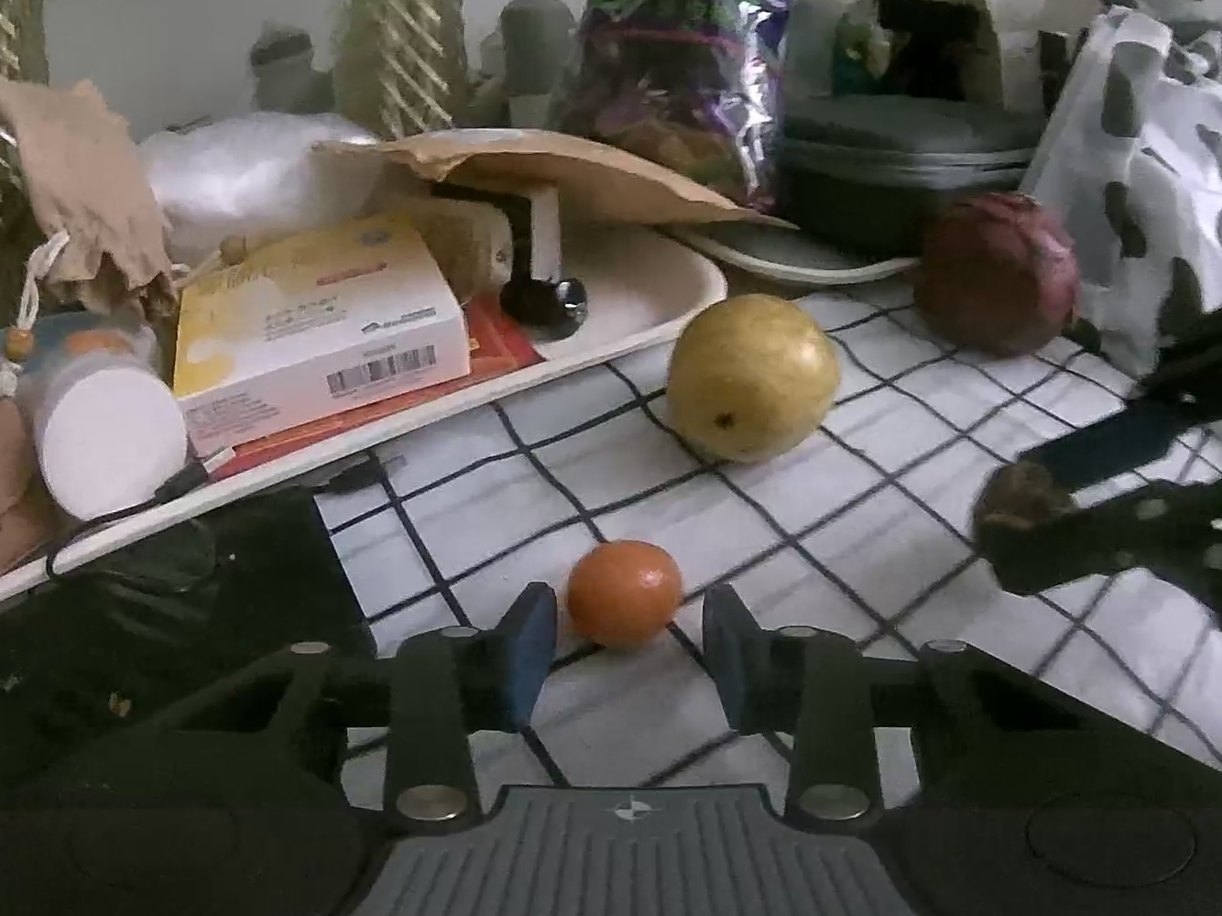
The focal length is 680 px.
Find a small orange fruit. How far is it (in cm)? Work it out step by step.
Location: (625, 593)
Edge pixels: (623, 539), (623, 650)
Size in the image = 650 - 539 = 111 px
True size ≈ 2.7 cm
Distance from the camera = focal length × true size / size in the image = 680 × 2.7 / 111 = 16.5 cm
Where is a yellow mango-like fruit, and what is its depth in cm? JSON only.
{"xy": [751, 376], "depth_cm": 19.1}
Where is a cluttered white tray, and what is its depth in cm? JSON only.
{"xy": [637, 311], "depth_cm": 28.7}
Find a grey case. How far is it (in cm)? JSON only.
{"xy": [902, 156], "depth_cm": 28.8}
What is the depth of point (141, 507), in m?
0.175
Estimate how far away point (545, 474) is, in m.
0.215
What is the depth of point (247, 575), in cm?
16.5
